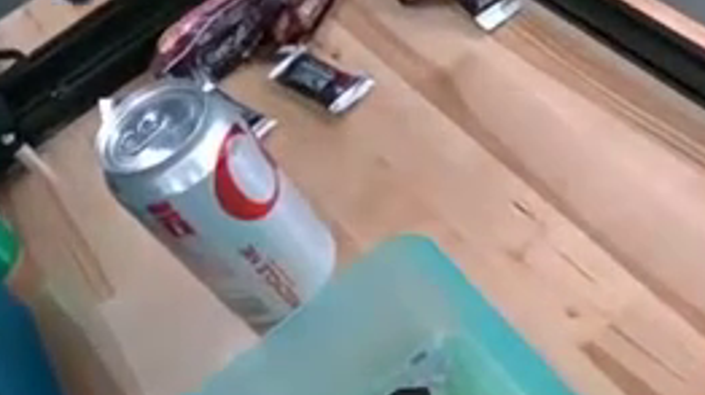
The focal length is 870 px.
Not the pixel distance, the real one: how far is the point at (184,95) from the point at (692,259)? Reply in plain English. approx 24.4 cm
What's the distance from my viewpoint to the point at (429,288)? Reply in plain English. That's 39.5 cm.
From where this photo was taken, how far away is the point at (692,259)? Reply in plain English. I'd estimate 38.9 cm.
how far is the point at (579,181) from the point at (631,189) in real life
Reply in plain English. I'd say 2.9 cm.
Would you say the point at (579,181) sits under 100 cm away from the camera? Yes.
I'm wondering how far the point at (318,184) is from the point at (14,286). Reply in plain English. About 20.0 cm, straight-line.
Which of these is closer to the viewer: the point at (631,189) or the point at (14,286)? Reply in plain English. That's the point at (631,189).
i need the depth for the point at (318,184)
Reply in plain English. Approximately 52.8 cm.
